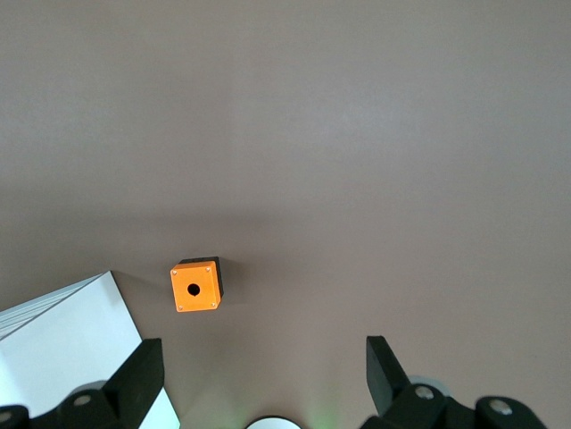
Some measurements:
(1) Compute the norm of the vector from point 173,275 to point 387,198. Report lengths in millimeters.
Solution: Close to 402 mm.
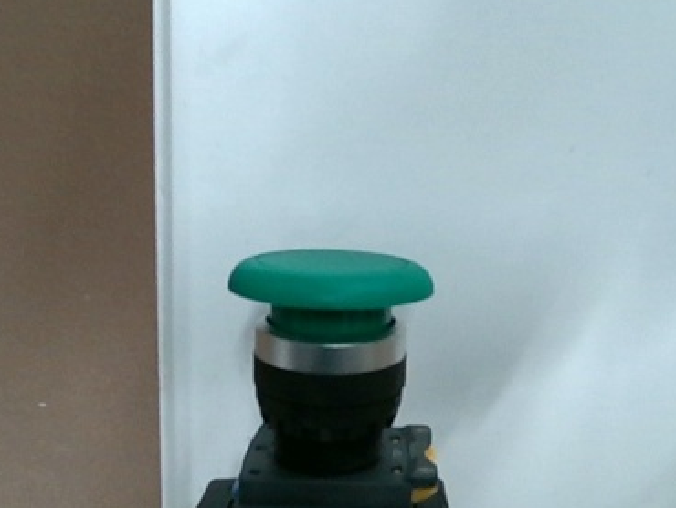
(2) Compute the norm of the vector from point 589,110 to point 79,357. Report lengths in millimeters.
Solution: Close to 205 mm.
